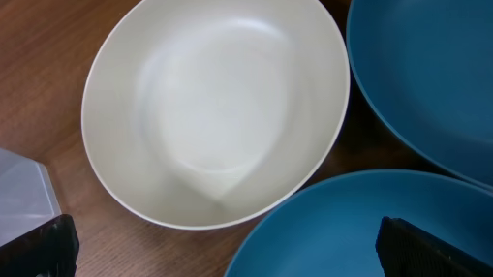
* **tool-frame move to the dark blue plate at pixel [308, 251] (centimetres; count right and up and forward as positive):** 4.8, -9.5, 7.9
